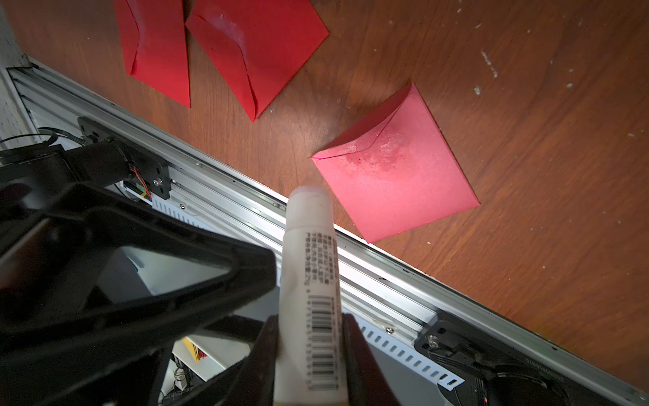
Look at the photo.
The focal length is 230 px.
1. Quick check: width of the red envelope seen at (390, 171)?
A: 0.10 metres
B: 0.86 metres
C: 0.43 metres
D: 0.21 metres
A
2. How far away does the white glue stick sit from the point where this was shot?
A: 0.07 metres
B: 0.03 metres
C: 0.04 metres
D: 0.11 metres
A
